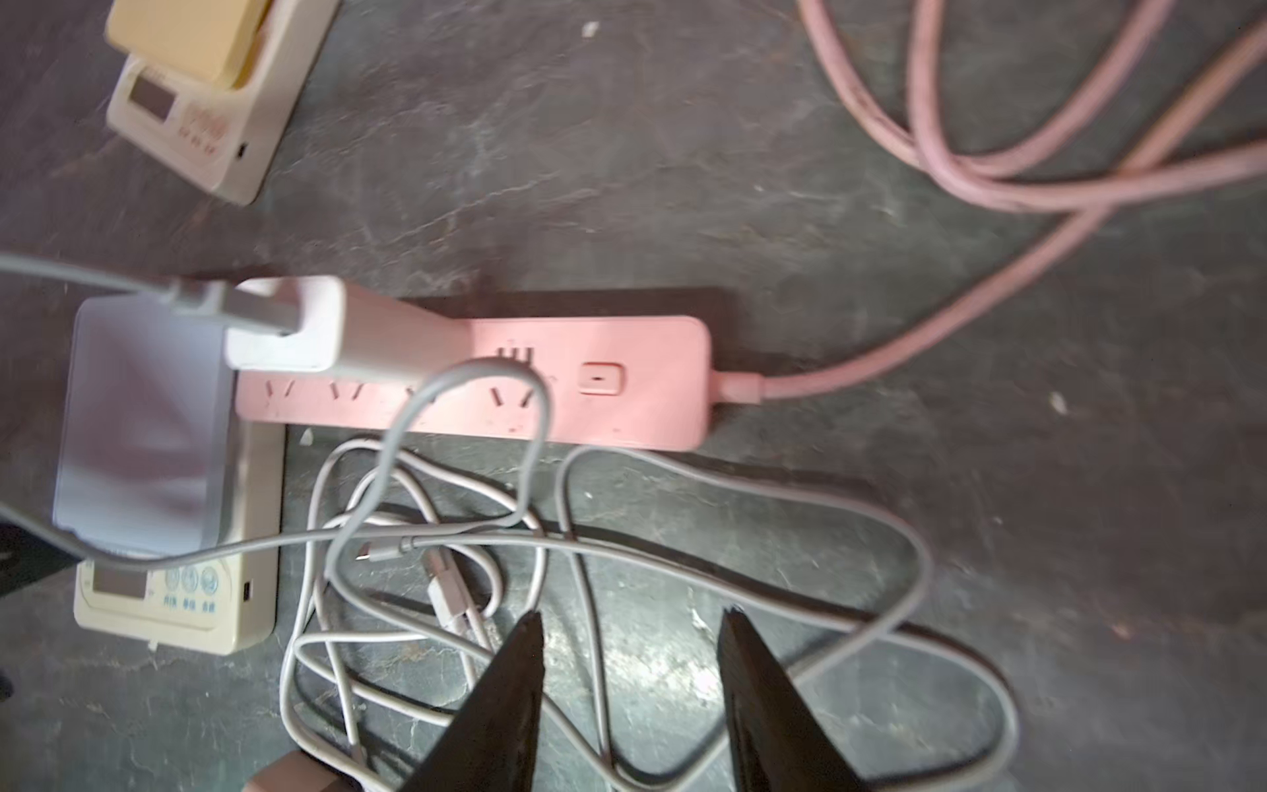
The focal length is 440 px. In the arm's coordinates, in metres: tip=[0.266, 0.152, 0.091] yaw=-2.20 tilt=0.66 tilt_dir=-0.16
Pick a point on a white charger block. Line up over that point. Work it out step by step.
White charger block: pixel (367, 336)
Spot straight below the gripper: (699, 553)
Offset right in the image ~ -0.083 m
Offset up in the image ~ 0.068 m
Image right, in the arm's axes = (cos(yaw), sin(yaw)) = (cos(-2.20), sin(-2.20)) = (-0.589, -0.808)
Image up, in the arm's axes = (-sin(yaw), cos(yaw)) = (0.808, -0.589)
Move = offset right * image right + offset up * image up = -0.083 * (-0.589, -0.808) + 0.068 * (0.808, -0.589) = (0.104, 0.027) m
Target = tip + move = (0.266, 0.152) + (0.104, 0.027) = (0.370, 0.179) m
Length of the move = sqrt(0.104**2 + 0.027**2) = 0.107 m
Lined up before the move (within 0.02 m)? 0.107 >= 0.02, so no
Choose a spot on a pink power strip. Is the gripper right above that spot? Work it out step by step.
Pink power strip: pixel (627, 369)
Spot straight below the gripper: (699, 553)
Offset right in the image ~ -0.019 m
Offset up in the image ~ 0.064 m
Image right, in the arm's axes = (cos(yaw), sin(yaw)) = (cos(-2.20), sin(-2.20)) = (-0.589, -0.808)
Image up, in the arm's axes = (-sin(yaw), cos(yaw)) = (0.808, -0.589)
Move = offset right * image right + offset up * image up = -0.019 * (-0.589, -0.808) + 0.064 * (0.808, -0.589) = (0.063, -0.022) m
Target = tip + move = (0.266, 0.152) + (0.063, -0.022) = (0.329, 0.130) m
Length of the move = sqrt(0.063**2 + (-0.022)**2) = 0.067 m
Lined up (within 0.02 m)? 0.067 >= 0.02, so no
